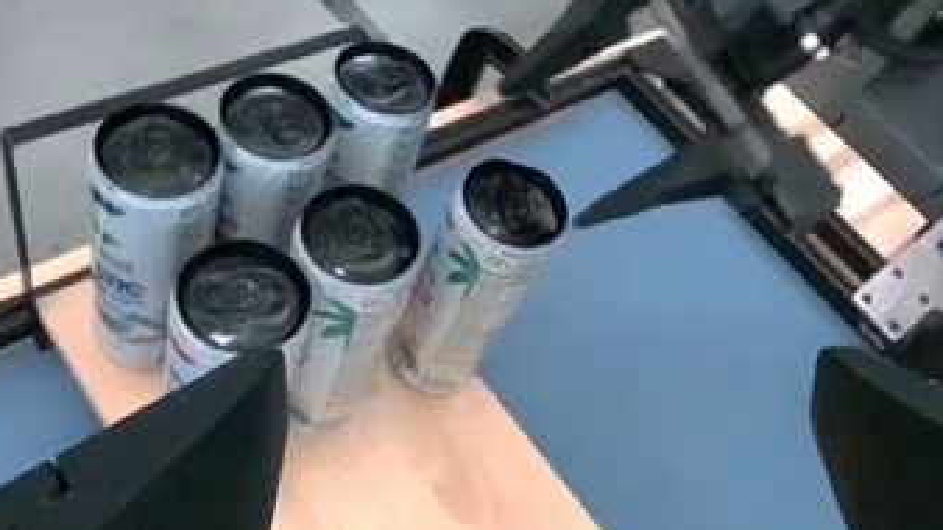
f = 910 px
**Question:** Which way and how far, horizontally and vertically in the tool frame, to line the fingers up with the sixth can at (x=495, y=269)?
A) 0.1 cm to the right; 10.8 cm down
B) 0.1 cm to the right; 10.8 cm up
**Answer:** A) 0.1 cm to the right; 10.8 cm down

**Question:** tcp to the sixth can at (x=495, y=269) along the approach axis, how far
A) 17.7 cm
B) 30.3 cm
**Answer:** B) 30.3 cm

